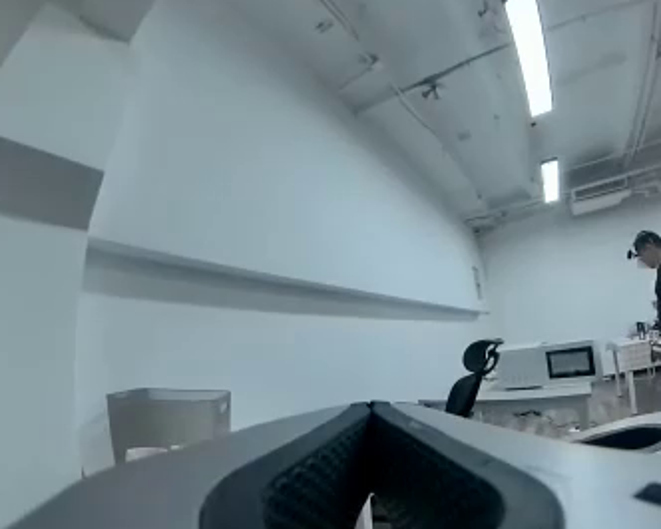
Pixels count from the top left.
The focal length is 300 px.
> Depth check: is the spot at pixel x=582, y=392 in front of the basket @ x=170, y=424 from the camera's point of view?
nope
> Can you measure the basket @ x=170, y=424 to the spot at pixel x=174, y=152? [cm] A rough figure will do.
97 cm
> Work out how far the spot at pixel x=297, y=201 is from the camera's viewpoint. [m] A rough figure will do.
1.60 m
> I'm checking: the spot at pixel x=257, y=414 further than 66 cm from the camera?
yep
